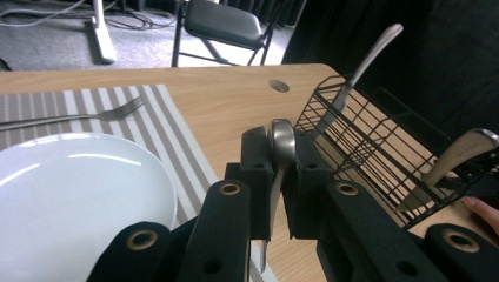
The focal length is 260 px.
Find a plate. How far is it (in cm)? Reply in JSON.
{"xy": [87, 185], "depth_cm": 28.4}
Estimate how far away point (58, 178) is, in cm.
27.9
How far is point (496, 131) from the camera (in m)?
1.041
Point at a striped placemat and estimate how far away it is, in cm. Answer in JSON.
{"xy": [154, 127], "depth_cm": 37.9}
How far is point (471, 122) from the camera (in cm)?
110.7
